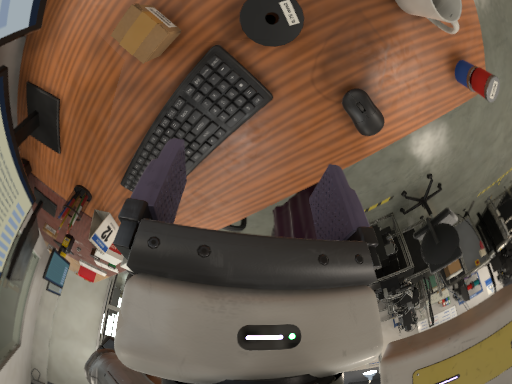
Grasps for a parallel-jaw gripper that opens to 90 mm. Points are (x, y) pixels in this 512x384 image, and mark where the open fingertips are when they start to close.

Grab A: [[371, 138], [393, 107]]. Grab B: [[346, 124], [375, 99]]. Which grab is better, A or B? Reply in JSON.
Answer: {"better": "B", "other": "slips"}

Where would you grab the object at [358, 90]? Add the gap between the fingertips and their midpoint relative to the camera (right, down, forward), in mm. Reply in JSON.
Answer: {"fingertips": [[345, 122], [376, 99]], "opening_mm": 80, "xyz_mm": [201, -154, 311]}

